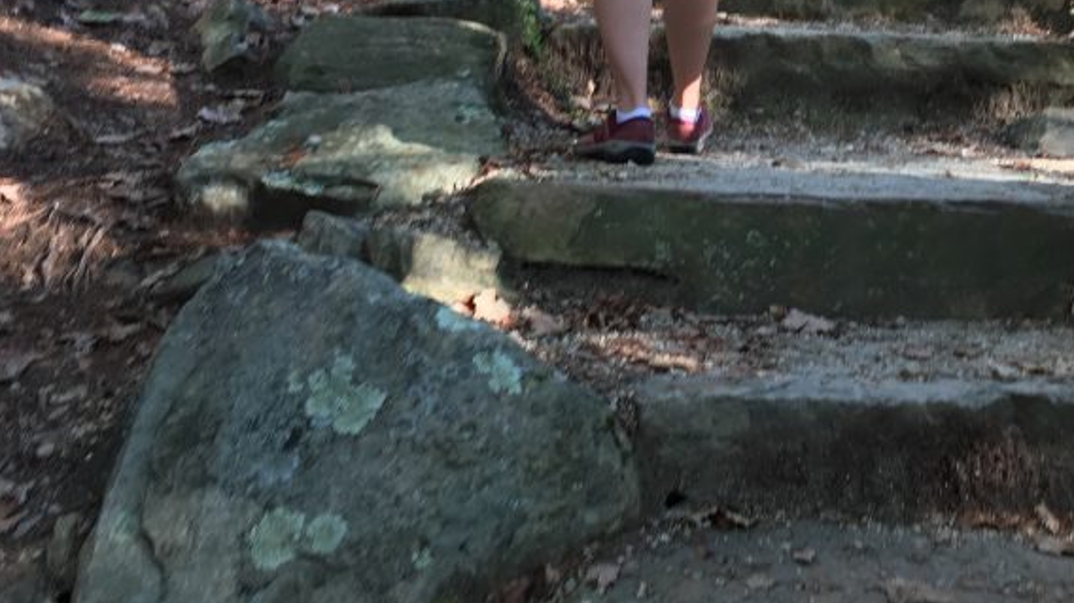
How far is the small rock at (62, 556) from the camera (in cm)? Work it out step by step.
Edges: (76, 512), (56, 599)
Real size ≈ 13.3 cm
Size in the image = sqrt((76 - 56)^2 + (599 - 512)^2) = 89 px
Focal length ≈ 1280 px
Depth = focal length * real size / size in the image = 1280 * 13.3 / 89 = 191.3 cm
